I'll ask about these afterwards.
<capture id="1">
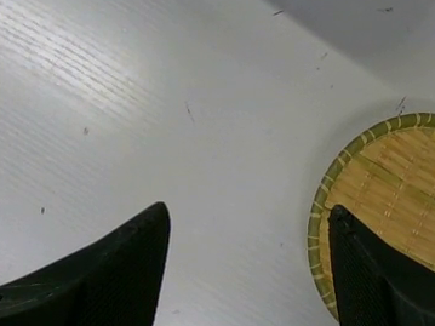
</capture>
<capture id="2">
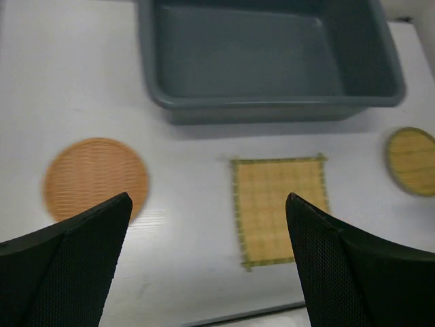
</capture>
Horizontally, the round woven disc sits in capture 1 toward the right.
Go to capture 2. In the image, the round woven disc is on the left.
